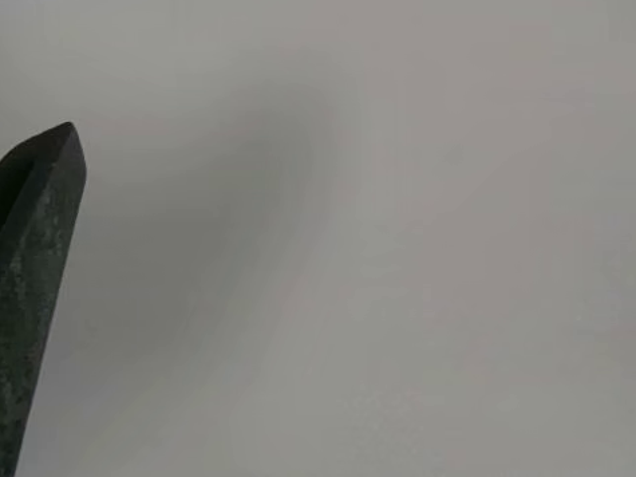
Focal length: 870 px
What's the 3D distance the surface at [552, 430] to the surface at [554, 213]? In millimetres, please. About 61 mm, straight-line.
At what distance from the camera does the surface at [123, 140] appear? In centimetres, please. Depth: 25.0 cm.
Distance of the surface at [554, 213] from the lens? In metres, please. The camera is 0.247 m from the surface at [554, 213].
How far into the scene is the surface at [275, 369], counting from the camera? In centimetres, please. I'd estimate 24.4 cm.
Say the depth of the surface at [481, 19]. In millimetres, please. Approximately 253 mm.
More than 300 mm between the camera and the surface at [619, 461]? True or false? false
